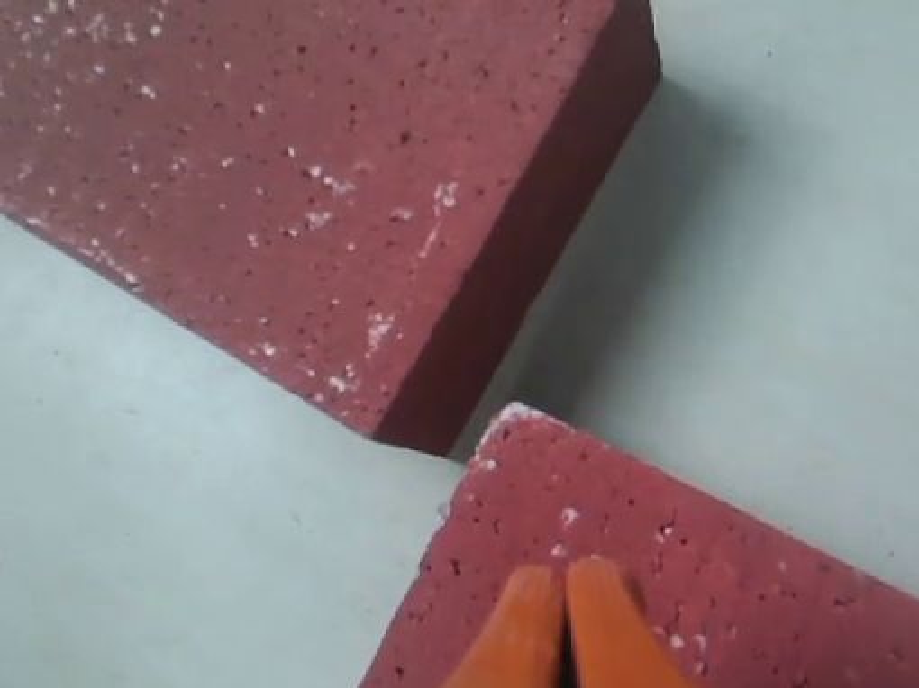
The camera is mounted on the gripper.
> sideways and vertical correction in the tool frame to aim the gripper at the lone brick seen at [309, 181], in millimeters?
left 57, then up 47
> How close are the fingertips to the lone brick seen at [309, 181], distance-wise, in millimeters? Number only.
126
